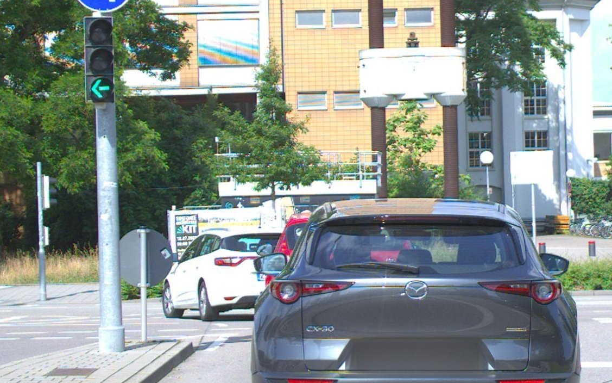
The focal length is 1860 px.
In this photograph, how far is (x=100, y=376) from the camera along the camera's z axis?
15083 mm

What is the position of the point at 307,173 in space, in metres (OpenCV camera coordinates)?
(0.04, -0.44, 45.57)

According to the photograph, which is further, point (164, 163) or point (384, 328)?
point (164, 163)

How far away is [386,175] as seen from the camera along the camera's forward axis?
67.0 metres

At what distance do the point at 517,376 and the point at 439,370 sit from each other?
1.33 feet

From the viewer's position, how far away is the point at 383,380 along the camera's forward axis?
9265mm

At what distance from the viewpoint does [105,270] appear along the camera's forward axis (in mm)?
54393

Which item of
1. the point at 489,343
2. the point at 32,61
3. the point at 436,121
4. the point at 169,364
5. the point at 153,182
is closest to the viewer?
the point at 489,343

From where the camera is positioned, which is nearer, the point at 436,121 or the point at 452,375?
the point at 452,375

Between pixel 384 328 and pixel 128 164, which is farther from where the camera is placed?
pixel 128 164

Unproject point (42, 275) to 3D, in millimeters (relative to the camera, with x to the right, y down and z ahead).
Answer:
(-7714, 2432, 54873)

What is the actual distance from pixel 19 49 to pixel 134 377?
43.4 metres

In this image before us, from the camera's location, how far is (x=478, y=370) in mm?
9353

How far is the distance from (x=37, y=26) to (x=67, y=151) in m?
8.51

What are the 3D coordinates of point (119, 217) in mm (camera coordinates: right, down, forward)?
(-6298, 879, 63212)

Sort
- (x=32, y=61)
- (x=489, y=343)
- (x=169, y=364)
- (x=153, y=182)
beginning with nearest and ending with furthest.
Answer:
(x=489, y=343)
(x=169, y=364)
(x=32, y=61)
(x=153, y=182)

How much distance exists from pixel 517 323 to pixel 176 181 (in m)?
54.4

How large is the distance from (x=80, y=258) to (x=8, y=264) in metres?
2.23

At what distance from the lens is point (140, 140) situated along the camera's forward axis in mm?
57797

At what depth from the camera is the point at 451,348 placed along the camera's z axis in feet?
30.7

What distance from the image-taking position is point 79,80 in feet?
187

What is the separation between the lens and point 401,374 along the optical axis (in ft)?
31.0

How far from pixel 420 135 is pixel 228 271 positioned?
4272cm
